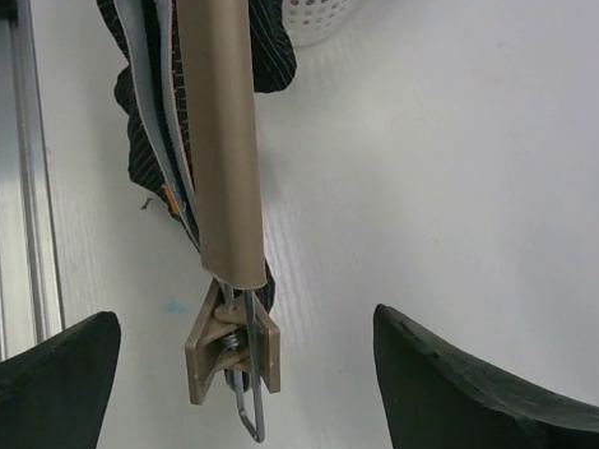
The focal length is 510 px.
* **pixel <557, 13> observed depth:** 50.9 cm
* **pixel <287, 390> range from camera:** 34.0 cm
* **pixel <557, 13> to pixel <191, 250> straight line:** 41.7 cm
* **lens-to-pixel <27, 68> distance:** 42.1 cm
